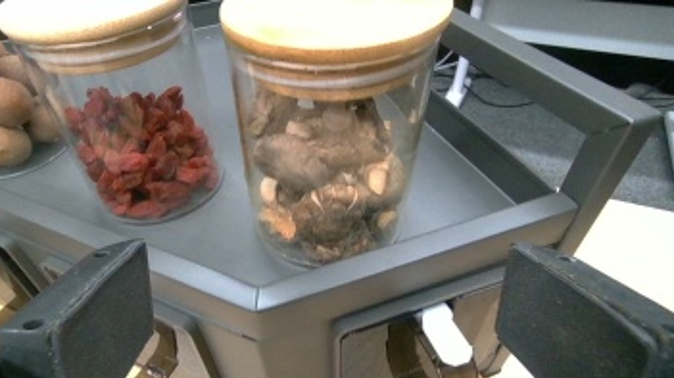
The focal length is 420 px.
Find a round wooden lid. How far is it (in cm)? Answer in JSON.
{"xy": [329, 33], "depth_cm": 10.5}
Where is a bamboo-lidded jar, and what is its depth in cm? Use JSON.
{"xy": [331, 58], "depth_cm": 10.3}
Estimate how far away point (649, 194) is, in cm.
126.3
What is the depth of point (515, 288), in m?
0.088
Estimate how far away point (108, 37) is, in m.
0.132
